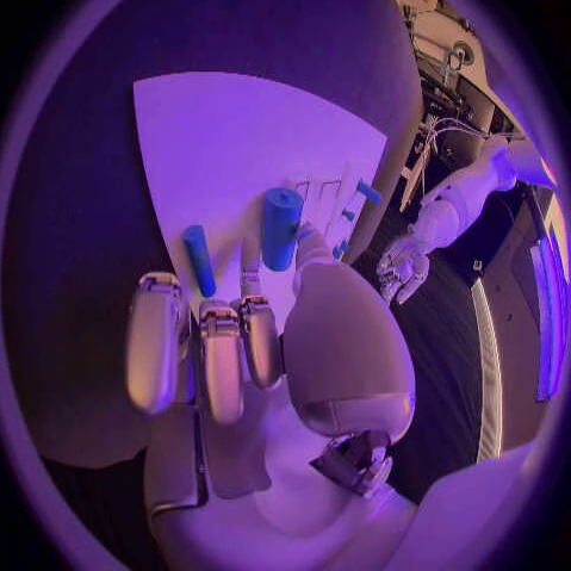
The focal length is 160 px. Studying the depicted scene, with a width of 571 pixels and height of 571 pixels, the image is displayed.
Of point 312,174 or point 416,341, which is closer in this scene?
point 312,174

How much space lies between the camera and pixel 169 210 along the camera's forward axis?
0.073 metres

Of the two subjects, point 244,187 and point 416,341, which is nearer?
point 244,187

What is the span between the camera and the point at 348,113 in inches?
5.18

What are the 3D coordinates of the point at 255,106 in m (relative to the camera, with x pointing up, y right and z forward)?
(0.087, -0.018, 0.073)

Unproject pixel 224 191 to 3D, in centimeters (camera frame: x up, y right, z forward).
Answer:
(4.9, -3.9, 9.3)

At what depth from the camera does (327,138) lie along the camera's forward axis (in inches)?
5.15

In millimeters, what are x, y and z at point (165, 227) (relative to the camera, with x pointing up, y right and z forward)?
(28, -71, 76)

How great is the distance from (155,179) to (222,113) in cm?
4.5

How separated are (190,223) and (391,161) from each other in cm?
46.4

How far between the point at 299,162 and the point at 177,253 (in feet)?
0.374

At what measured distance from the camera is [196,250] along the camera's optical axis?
92 mm

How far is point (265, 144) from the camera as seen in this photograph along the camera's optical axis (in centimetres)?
9.4

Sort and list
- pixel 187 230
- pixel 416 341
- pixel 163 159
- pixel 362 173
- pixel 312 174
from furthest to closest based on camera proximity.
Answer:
pixel 416 341
pixel 362 173
pixel 312 174
pixel 187 230
pixel 163 159

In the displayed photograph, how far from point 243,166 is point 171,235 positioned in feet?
0.192

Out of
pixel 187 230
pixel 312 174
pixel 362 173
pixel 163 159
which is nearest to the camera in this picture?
pixel 163 159

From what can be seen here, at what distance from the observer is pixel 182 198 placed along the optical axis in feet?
0.247

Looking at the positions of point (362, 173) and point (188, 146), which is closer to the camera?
point (188, 146)

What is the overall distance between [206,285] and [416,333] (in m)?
1.394

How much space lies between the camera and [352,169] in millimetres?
197

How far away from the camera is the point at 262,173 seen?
10.6 cm

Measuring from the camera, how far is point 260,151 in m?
0.094
